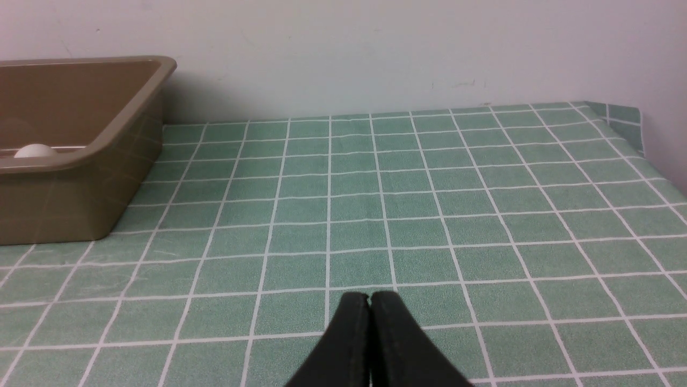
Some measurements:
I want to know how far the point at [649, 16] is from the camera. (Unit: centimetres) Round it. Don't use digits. fifty-four centimetres
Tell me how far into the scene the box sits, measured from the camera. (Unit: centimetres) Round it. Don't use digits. thirty-six centimetres
